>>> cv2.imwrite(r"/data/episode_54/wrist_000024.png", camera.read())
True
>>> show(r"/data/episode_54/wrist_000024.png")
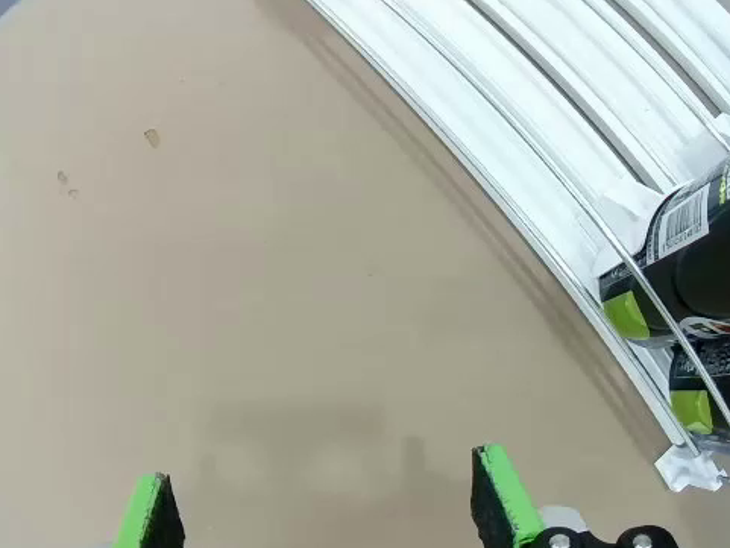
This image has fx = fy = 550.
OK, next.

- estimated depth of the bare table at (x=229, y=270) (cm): 25.9
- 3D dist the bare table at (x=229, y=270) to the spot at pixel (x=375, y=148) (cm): 9.3
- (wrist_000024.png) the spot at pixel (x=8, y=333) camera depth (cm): 25.9
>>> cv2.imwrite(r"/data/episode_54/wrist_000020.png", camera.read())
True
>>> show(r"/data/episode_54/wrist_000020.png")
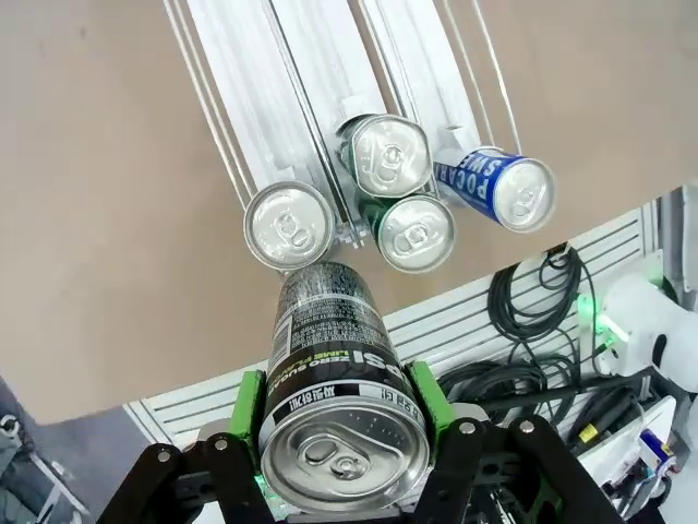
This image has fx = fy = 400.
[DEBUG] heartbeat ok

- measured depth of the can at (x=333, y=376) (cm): 11.3
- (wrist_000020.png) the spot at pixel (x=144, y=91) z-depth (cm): 31.6
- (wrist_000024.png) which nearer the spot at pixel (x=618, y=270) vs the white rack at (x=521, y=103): spot at pixel (x=618, y=270)
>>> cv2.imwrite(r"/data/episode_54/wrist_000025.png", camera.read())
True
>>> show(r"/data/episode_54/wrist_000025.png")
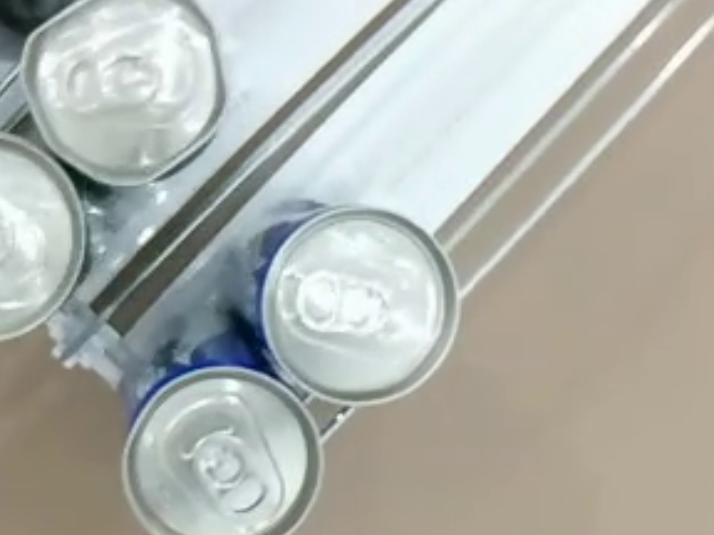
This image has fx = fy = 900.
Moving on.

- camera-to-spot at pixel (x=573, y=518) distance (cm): 40.2
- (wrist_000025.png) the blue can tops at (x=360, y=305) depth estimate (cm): 22.9
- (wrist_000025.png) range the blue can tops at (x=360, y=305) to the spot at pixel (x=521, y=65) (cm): 19.3
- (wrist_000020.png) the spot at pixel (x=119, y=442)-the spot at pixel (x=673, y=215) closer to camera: spot at pixel (x=673, y=215)
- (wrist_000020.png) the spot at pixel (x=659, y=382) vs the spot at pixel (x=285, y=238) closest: spot at pixel (x=285, y=238)
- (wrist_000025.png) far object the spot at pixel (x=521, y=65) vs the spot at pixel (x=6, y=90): spot at pixel (x=521, y=65)
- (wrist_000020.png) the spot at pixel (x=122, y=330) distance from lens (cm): 39.7
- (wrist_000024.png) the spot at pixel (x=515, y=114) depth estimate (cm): 26.2
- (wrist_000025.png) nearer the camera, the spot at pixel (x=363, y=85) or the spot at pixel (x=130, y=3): spot at pixel (x=130, y=3)
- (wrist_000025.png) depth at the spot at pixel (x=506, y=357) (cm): 39.0
